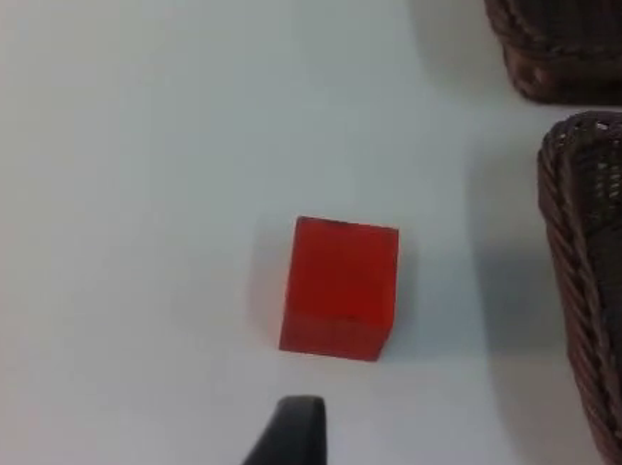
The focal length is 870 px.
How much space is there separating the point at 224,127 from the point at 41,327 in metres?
0.144

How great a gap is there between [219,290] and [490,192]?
159 millimetres

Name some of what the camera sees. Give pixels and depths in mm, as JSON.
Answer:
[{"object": "red cube", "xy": [340, 289], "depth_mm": 390}]

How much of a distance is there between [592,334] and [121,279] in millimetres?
224

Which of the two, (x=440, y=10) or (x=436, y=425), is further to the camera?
(x=440, y=10)

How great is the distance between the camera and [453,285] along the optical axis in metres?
0.451

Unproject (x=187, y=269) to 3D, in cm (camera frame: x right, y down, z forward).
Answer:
(-6.2, 1.8, 44.1)

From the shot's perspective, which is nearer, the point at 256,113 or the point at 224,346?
the point at 224,346

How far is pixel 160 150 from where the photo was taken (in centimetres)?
47.3

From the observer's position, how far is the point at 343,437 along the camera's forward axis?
0.408 m

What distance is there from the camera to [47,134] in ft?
1.542

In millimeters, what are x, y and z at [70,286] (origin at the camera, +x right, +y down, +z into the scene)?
(-116, 26, 431)

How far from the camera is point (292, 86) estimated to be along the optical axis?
1.645 feet

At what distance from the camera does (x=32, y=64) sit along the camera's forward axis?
49.0 cm

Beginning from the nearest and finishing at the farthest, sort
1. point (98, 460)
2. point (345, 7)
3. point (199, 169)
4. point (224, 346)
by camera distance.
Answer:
point (98, 460) → point (224, 346) → point (199, 169) → point (345, 7)

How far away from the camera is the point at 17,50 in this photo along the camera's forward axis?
49.4 cm

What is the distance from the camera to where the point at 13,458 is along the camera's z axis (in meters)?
0.391

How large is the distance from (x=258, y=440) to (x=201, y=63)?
0.220 metres
